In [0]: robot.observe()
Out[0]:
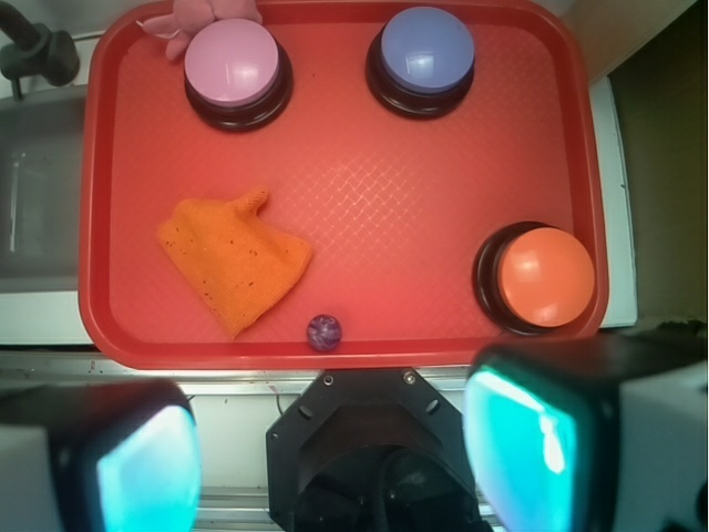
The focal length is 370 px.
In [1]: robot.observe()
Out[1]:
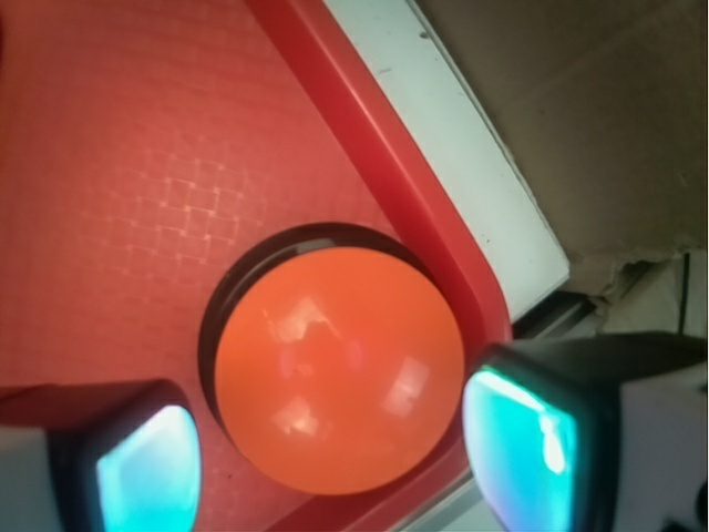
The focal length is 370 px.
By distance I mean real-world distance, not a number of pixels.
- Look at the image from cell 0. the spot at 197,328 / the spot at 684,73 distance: 417 millimeters
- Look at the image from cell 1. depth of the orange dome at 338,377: 98 millimeters
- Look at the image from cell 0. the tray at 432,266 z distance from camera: 288 millimeters
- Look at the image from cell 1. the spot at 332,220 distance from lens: 132 millimeters
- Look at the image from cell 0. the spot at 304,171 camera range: 289 millimeters
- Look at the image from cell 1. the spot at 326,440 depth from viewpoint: 99 millimeters
